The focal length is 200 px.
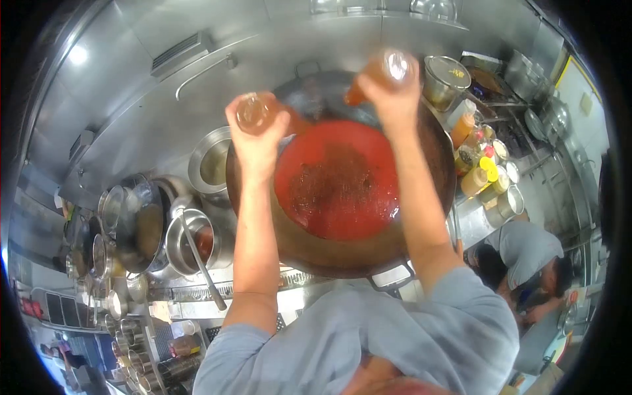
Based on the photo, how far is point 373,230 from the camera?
0.551 meters

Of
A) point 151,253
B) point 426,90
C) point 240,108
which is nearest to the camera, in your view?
point 240,108

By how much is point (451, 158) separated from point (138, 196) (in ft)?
4.313

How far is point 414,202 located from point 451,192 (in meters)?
0.255

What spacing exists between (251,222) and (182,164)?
42.29 inches

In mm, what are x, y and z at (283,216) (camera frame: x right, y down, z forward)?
(-70, 49, 603)

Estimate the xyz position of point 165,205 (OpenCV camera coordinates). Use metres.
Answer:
(-0.598, 0.026, 0.708)

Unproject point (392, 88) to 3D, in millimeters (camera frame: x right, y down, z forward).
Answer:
(116, -150, 224)

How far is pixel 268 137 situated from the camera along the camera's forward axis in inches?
10.93

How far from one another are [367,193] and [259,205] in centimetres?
38.1

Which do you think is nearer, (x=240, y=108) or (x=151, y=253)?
(x=240, y=108)

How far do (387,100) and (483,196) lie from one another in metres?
0.774

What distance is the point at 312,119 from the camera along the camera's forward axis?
0.691 m

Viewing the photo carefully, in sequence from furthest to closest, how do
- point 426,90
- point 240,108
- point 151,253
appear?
1. point 426,90
2. point 151,253
3. point 240,108

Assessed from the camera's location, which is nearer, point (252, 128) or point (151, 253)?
point (252, 128)

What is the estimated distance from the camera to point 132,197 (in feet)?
2.484

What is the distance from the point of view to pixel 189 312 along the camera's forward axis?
659 mm

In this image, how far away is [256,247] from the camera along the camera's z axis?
322 mm

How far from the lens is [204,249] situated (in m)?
0.787

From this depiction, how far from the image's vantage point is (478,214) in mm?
612

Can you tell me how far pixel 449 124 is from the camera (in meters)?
0.732

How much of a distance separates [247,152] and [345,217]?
367mm
